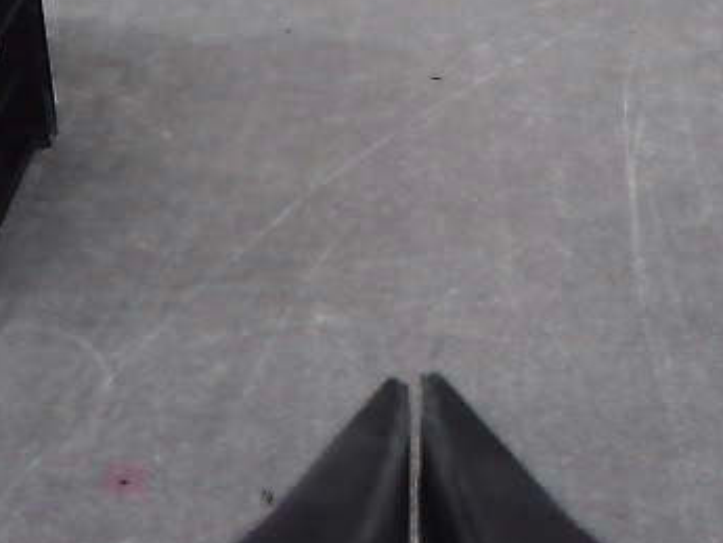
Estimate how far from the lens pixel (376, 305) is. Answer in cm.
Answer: About 31.7 cm.
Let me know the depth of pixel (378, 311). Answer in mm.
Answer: The camera is 315 mm from pixel (378, 311).
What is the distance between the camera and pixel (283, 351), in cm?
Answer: I'd say 29.7 cm.
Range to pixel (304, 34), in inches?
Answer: Estimated at 18.7 in.
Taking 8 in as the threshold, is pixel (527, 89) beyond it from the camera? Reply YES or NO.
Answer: YES
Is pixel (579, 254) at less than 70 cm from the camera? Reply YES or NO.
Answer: YES
